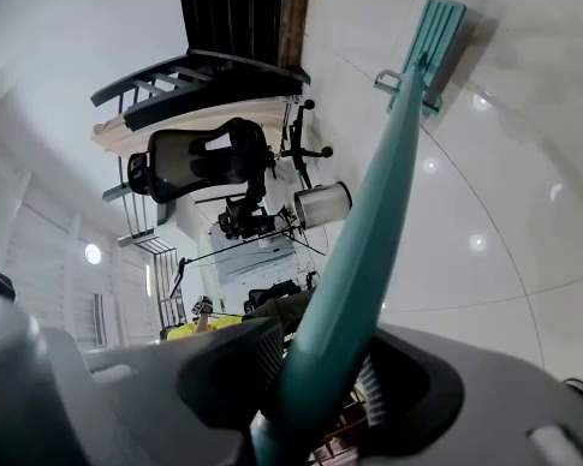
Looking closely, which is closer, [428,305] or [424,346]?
[424,346]

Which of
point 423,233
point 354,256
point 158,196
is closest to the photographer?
point 354,256

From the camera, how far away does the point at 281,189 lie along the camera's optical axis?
173.5 cm

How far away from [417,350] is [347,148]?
0.97 metres

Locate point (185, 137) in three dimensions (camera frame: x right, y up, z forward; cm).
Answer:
(-63.2, 55.2, 93.8)

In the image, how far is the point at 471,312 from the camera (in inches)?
13.87

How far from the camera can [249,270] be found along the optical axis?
3566mm

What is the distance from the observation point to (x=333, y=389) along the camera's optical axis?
6.4 centimetres

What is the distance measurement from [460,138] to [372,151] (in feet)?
1.30

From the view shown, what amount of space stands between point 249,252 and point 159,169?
9.222 ft

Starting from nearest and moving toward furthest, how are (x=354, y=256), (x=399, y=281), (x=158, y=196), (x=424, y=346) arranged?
(x=424, y=346), (x=354, y=256), (x=399, y=281), (x=158, y=196)

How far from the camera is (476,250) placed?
0.33 meters

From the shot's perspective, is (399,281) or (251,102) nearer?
(399,281)

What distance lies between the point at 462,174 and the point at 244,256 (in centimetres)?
358.7

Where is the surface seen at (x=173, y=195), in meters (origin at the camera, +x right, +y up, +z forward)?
(-0.649, 0.204, 0.918)

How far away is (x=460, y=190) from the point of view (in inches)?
13.82

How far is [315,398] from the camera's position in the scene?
0.208ft

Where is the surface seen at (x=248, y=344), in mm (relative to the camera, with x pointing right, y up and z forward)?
(-21, -50, 75)

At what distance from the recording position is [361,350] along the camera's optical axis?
0.07 meters

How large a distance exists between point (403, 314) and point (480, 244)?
19.11 inches

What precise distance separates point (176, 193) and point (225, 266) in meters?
2.91

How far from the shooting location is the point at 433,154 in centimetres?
40.9

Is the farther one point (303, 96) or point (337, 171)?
point (303, 96)
